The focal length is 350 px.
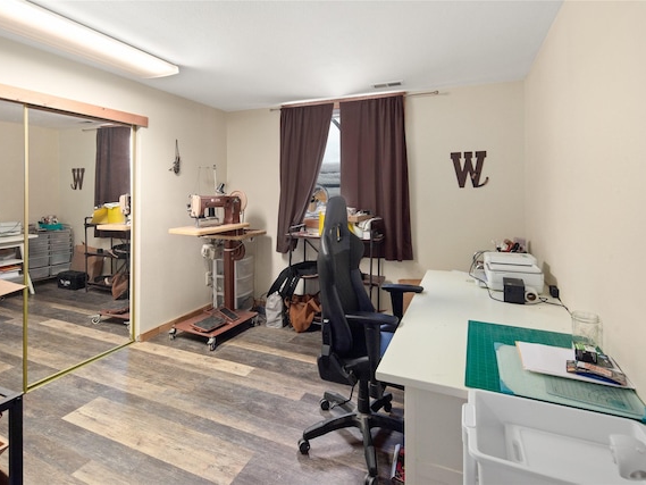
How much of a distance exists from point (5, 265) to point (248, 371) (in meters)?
1.84

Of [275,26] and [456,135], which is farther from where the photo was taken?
[456,135]

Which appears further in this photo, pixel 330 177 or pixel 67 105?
pixel 330 177

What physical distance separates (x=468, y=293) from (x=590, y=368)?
103 centimetres

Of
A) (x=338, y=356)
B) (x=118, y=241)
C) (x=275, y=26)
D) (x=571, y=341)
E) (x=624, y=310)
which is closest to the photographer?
(x=624, y=310)

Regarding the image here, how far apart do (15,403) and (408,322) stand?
1.54m

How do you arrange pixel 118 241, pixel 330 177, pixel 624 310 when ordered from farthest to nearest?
pixel 330 177 > pixel 118 241 > pixel 624 310

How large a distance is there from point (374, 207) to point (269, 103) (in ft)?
5.47

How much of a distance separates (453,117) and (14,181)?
358 centimetres

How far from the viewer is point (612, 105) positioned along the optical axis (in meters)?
1.28

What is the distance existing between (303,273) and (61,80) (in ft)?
8.51

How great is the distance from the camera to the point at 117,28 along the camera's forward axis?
217 centimetres

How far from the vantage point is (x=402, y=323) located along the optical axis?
5.42ft

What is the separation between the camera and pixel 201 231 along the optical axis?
3080 millimetres

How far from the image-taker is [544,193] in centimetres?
239

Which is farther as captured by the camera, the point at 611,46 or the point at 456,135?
the point at 456,135

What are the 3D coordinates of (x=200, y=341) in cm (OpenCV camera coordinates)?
(-119, 95, 332)

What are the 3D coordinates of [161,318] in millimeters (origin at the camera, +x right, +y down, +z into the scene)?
(-1637, 771, 3484)

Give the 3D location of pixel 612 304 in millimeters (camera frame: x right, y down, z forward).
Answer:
(1035, 224, 1285)

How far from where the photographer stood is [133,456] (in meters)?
1.83

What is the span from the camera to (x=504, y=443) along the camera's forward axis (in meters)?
0.84

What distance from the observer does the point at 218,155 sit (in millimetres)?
4168

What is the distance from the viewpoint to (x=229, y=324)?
343cm
